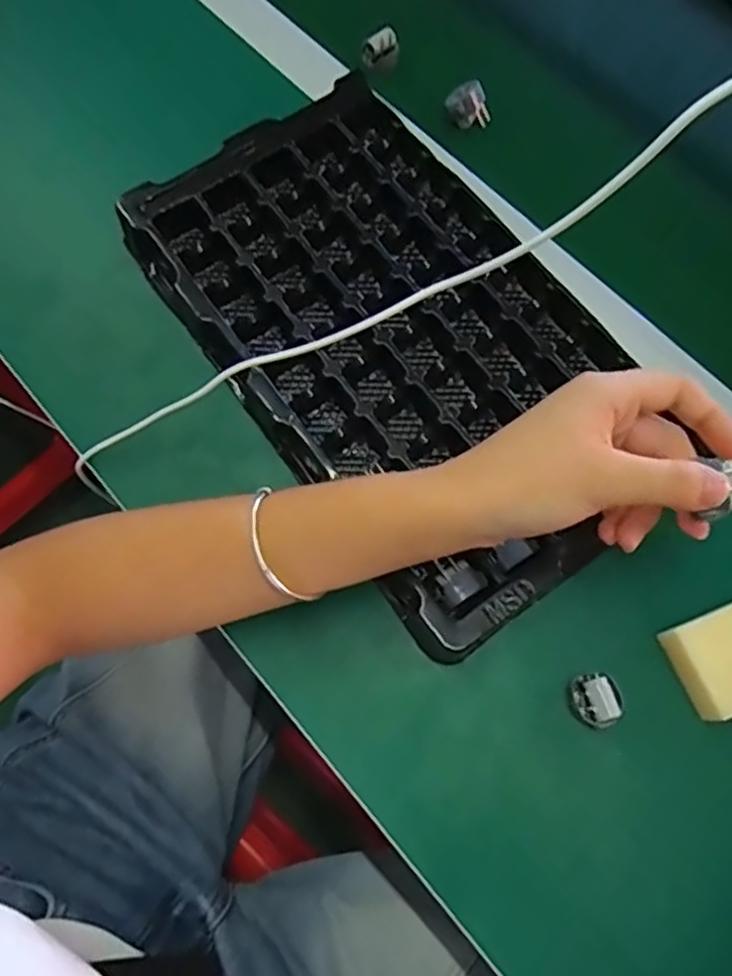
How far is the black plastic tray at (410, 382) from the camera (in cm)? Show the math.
Opposite edges: (248, 127), (577, 572)
Physical size ≈ 35.0 cm
Size in pixels = sqrt((577 - 248)^2 + (572 - 127)^2) = 553 px
Focal length ≈ 670 px
Distance from the camera = focal length * physical size / size in pixels = 670 * 35.0 / 553 = 42.4 cm
